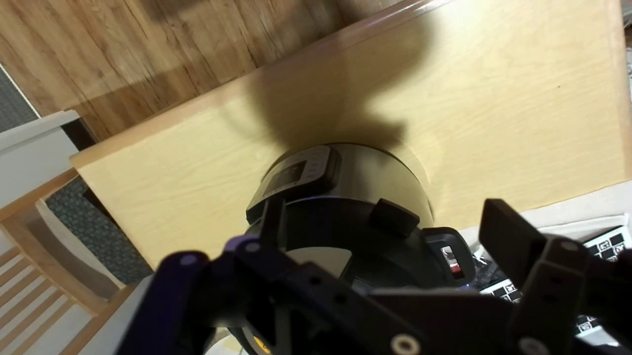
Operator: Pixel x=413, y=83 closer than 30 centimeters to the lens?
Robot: No.
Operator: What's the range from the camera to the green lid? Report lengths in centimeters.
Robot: This photo doesn't show any green lid.
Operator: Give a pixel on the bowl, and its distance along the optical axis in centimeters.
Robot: I can't spot any bowl.
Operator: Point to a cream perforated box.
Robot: I can't tell, because I don't see any cream perforated box.
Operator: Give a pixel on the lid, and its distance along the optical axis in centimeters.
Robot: x=316, y=222, 37.6 centimeters
